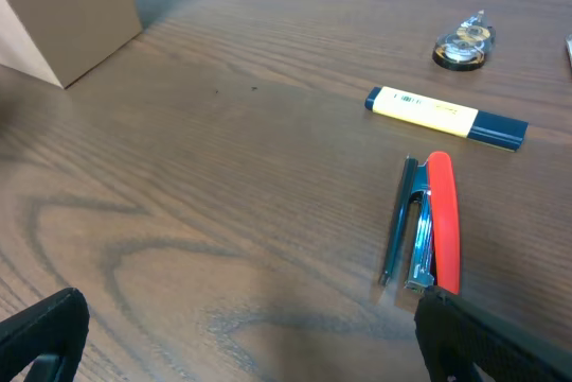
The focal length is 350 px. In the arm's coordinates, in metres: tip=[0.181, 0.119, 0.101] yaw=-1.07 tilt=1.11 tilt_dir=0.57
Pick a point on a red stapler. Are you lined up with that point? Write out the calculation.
Red stapler: pixel (434, 222)
Going straight down, the gripper lands: below the picture
Offset right in the picture: about 0.101 m
Offset up in the picture: about 0.083 m
Picture right, in the arm's axes = (cos(yaw), sin(yaw)) = (cos(-1.07), sin(-1.07)) = (0.480, -0.877)
Picture up, in the arm's axes = (-sin(yaw), cos(yaw)) = (0.877, 0.480)
Move = offset right * picture right + offset up * picture up = 0.101 * (0.480, -0.877) + 0.083 * (0.877, 0.480) = (0.121, -0.049) m
Goal = tip + move = (0.181, 0.119) + (0.121, -0.049) = (0.302, 0.070) m
Distance to move = sqrt(0.121^2 + (-0.049)^2) = 0.131 m
Lined up (within 0.02 m)? 0.131 >= 0.02, so no
